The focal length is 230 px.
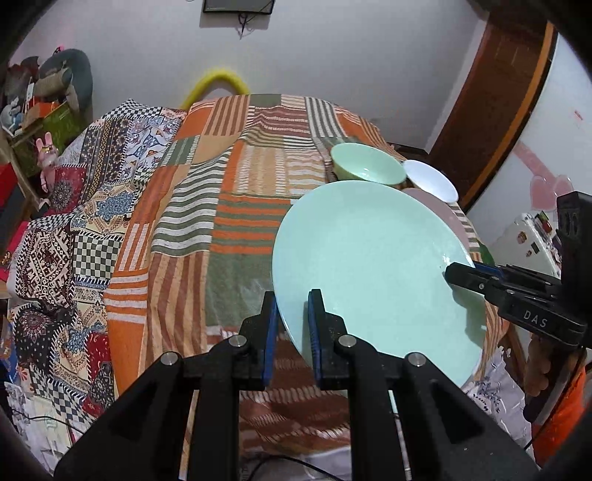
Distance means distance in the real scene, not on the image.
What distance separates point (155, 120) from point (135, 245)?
0.552m

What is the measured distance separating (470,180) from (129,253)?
2295 mm

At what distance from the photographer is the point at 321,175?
1.375ft

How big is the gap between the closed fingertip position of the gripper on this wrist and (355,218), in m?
0.068

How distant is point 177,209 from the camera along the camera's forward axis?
338mm

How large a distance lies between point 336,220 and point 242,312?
0.163 metres

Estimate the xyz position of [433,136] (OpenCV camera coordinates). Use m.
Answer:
(1.447, -1.085, 1.911)

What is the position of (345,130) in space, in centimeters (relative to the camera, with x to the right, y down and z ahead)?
(15.0, -33.8, 63.7)

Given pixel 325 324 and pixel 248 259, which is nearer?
pixel 325 324

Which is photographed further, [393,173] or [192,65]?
[192,65]

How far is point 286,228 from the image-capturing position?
0.129m

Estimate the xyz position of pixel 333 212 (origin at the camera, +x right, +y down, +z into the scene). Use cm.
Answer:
(2.4, -1.8, 14.9)

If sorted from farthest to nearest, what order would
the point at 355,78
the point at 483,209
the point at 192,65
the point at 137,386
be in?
the point at 355,78 → the point at 483,209 → the point at 192,65 → the point at 137,386

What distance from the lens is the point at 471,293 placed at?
15.1cm

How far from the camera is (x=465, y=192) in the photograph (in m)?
1.630

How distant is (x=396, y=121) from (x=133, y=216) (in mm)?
2103

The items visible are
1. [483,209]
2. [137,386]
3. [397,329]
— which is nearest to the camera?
[137,386]

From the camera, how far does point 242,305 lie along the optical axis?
25.1 centimetres

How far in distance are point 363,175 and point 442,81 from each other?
2066 millimetres

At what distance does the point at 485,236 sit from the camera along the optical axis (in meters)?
1.073

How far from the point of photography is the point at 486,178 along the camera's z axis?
0.999 metres

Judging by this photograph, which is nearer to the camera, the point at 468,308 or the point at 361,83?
the point at 468,308

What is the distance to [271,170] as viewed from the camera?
0.402 meters

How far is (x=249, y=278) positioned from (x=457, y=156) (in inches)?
89.46

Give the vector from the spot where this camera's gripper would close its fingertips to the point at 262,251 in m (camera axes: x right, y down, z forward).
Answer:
(-0.046, -0.018, 0.170)

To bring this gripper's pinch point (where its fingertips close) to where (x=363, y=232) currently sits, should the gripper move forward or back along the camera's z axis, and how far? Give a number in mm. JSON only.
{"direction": "forward", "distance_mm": 22}

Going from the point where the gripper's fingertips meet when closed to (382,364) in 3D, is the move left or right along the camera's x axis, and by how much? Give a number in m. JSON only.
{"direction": "right", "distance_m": 0.028}
